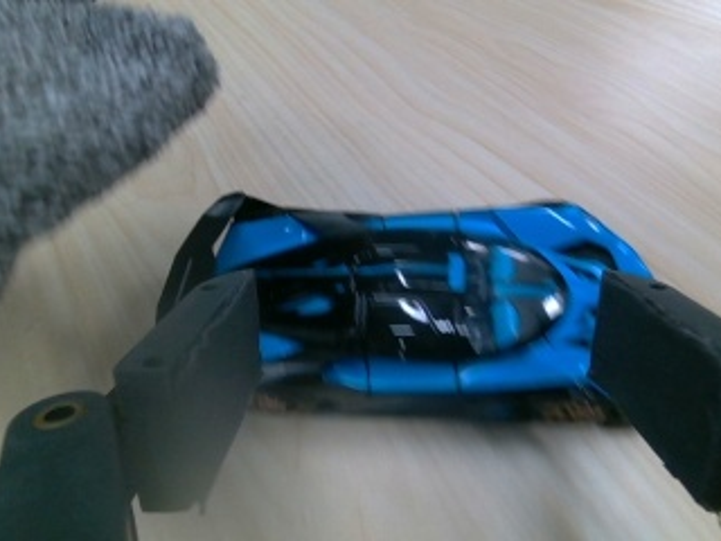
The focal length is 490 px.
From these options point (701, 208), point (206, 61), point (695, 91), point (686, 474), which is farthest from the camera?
point (695, 91)

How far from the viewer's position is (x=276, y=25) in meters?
0.29

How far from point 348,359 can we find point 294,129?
0.462ft

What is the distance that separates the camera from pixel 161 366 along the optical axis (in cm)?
6.6

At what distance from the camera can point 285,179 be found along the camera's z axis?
0.22 m

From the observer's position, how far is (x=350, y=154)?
221 millimetres

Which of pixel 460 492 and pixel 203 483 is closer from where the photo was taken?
pixel 203 483

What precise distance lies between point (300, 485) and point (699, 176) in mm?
180

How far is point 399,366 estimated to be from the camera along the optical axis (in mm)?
132

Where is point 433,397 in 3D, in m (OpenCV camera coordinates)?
(0.020, 0.034, 0.132)

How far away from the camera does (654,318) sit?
7.8 cm

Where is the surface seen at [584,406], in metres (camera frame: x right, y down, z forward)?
(0.060, 0.037, 0.128)

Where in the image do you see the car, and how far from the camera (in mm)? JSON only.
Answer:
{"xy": [415, 305], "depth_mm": 136}

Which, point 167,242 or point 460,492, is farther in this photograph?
point 167,242

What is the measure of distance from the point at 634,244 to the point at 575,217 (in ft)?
0.12

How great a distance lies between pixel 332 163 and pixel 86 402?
17.0 cm

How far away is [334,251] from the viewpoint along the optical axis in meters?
0.14

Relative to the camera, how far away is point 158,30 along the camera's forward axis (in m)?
0.11
